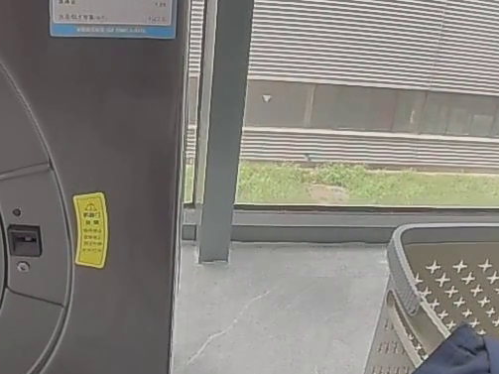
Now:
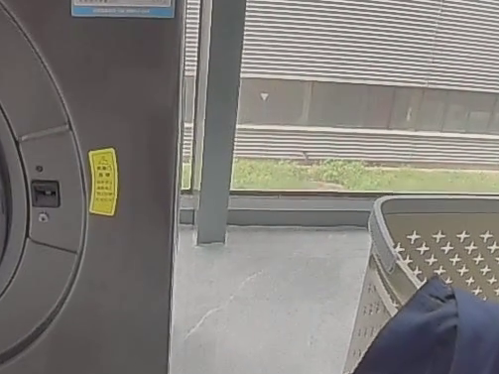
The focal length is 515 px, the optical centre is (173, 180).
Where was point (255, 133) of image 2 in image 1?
[257, 136]
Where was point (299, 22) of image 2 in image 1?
[304, 26]
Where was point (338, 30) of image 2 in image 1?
[348, 37]
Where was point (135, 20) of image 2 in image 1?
[126, 41]
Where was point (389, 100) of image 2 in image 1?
[400, 111]
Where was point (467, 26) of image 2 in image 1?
[482, 34]
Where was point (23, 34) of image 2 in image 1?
out of view
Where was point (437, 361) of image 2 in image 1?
out of view
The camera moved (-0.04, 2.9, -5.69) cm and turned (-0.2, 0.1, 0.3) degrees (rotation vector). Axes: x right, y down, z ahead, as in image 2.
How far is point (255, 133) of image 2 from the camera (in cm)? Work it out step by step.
Same point in image 1: (257, 136)
Lens distortion: small
Without the rotation = (257, 136) rotated by (0.2, -0.1, -0.3) degrees = (256, 134)
Shift in x = 256 - 255 = 1 px, too small to triangulate
Depth ≈ 124.8 cm
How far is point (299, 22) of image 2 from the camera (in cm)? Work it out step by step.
Same point in image 1: (304, 26)
Lens distortion: too large to triangulate
Depth ≈ 112.4 cm
